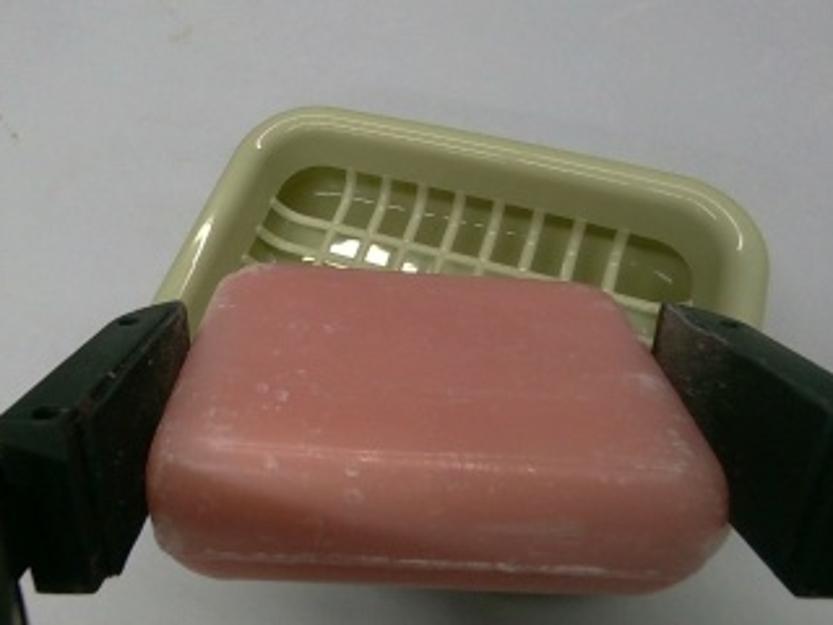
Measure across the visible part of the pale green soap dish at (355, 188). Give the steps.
Real span ≈ 12.2 cm
Opposite edges: (201, 216), (758, 232)
Apparent span = √((758 − 201)² + (232 − 216)²) = 557 px
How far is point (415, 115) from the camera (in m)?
0.18
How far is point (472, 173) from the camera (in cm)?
13.7
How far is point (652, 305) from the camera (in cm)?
13.0
